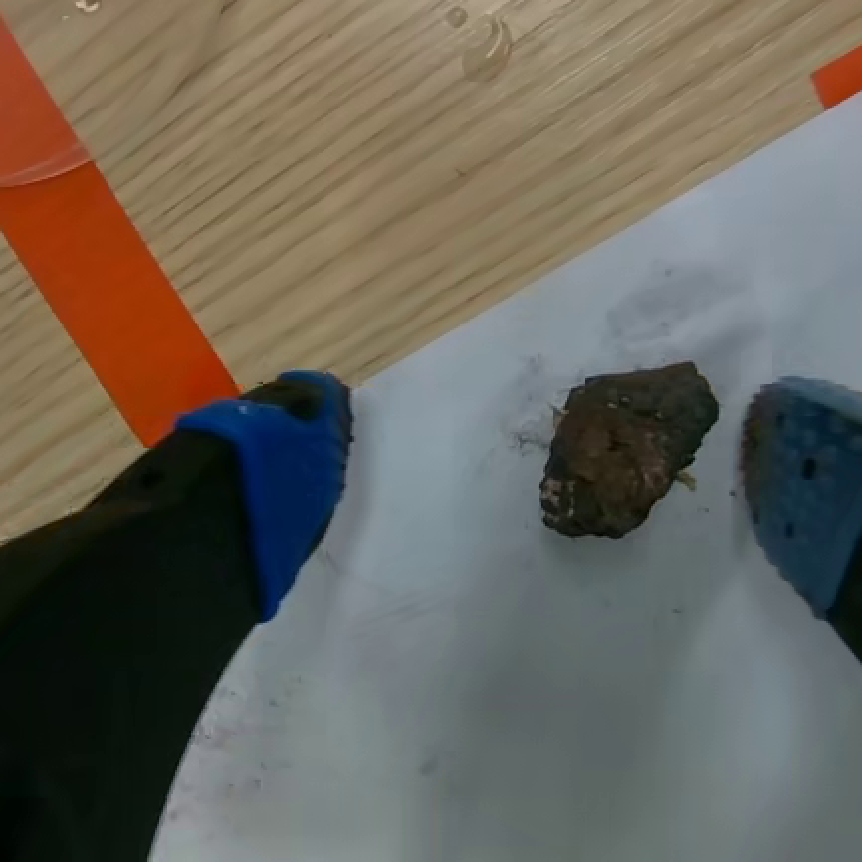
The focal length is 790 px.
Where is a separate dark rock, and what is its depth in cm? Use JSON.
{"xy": [634, 429], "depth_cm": 10.2}
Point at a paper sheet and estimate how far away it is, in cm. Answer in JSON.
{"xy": [474, 683], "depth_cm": 13.1}
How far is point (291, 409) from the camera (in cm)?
11.4
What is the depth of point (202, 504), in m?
0.094
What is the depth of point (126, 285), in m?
0.124
